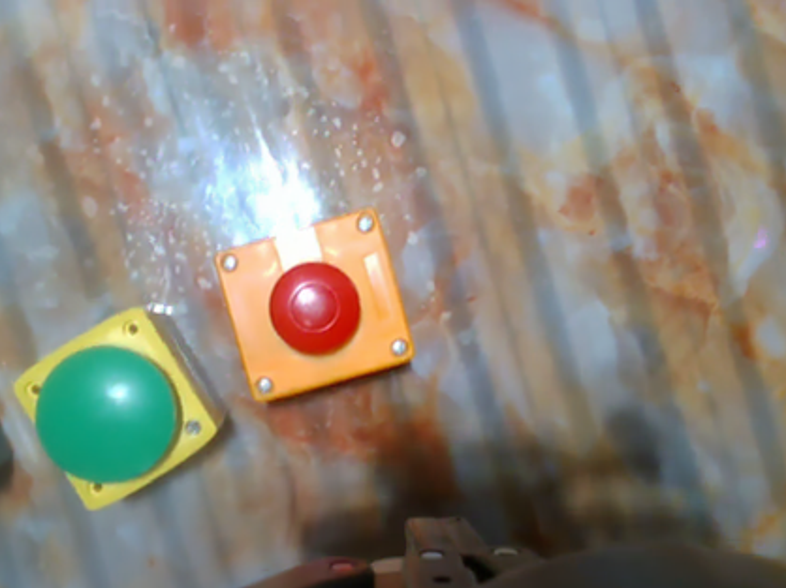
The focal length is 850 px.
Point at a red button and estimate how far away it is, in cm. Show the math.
Position in the image: (314, 297)
Edge pixels: (269, 309), (360, 309)
Size in pixels = 360 − 269 = 91 px
True size ≈ 3.9 cm
Depth = focal length × true size / size in pixels = 850 × 3.9 / 91 = 36.4 cm
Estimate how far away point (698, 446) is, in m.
0.453
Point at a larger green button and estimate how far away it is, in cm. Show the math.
Position in the image: (106, 401)
Edge pixels: (36, 415), (177, 415)
Size in pixels = 177 − 36 = 141 px
True size ≈ 6.1 cm
Depth = focal length × true size / size in pixels = 850 × 6.1 / 141 = 36.8 cm
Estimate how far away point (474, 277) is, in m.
0.451
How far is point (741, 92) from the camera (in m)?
0.446
